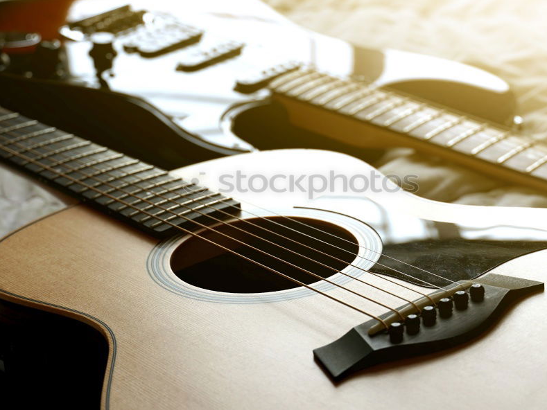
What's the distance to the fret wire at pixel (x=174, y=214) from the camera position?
60.1 cm

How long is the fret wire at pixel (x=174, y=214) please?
5.3 cm

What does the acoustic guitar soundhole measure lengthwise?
10.7 cm

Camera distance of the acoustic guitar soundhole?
56.0 cm

